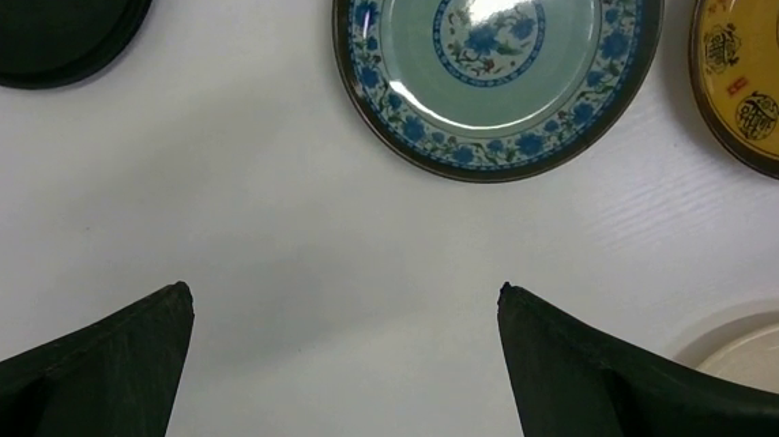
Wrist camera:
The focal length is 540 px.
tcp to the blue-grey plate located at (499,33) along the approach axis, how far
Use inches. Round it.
Approximately 6 in.

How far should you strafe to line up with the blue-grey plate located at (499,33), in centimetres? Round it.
7 cm right, roughly.

